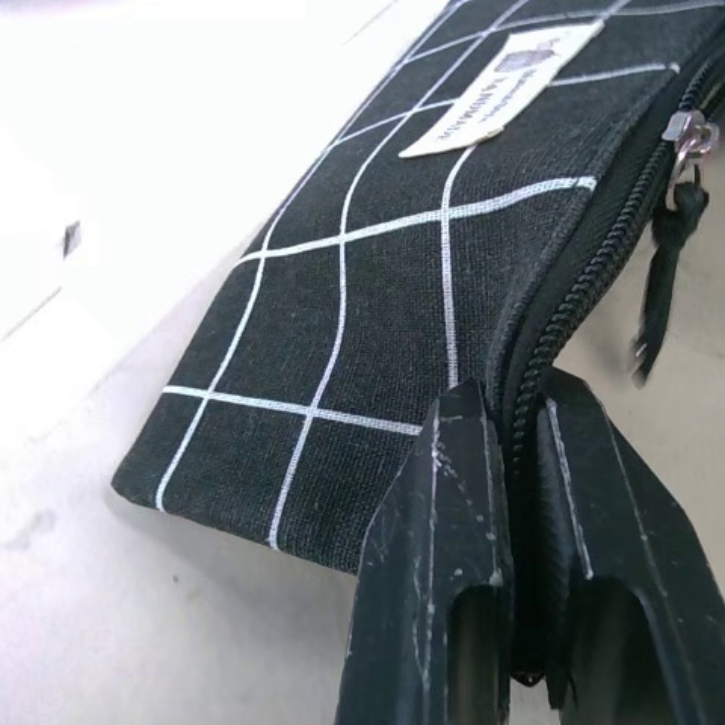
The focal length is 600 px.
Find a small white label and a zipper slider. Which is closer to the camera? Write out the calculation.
Small white label: pixel (532, 56), depth ≈ 15.6 cm
Zipper slider: pixel (694, 135), depth ≈ 10.9 cm
Comparison: 10.9 < 15.6
Answer: zipper slider
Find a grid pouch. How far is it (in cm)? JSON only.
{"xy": [401, 280], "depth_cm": 12.7}
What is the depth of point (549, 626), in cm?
6.5
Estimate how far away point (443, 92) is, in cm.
16.8
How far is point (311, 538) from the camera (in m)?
0.113
